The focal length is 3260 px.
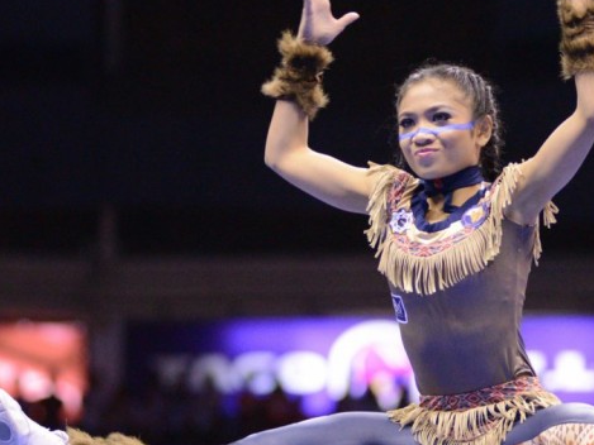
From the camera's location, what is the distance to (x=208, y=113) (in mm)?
24025

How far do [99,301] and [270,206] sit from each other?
9.89 ft

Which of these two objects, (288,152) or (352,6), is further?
(352,6)

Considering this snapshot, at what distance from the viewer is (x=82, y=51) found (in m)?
24.2

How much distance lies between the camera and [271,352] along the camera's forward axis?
89.7ft

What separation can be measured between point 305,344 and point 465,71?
19301 millimetres

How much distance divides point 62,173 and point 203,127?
42.7 inches

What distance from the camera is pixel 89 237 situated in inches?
1075

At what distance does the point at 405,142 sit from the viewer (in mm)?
7962

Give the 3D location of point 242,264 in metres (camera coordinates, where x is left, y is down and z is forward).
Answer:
(0.46, 0.36, 27.58)

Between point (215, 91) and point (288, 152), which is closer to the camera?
point (288, 152)

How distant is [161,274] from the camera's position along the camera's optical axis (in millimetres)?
27345

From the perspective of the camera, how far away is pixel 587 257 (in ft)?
89.6

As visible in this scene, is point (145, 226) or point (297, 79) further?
point (145, 226)

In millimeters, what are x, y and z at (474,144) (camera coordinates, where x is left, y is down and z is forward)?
(-436, -192, 8019)

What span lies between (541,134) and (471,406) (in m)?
14.8

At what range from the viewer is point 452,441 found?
307 inches

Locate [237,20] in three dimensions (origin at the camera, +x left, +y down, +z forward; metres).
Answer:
(0.48, -1.62, 26.32)

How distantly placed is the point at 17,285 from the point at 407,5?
13.2 ft

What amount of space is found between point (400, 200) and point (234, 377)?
18958 millimetres

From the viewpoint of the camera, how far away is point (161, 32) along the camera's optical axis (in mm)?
26415
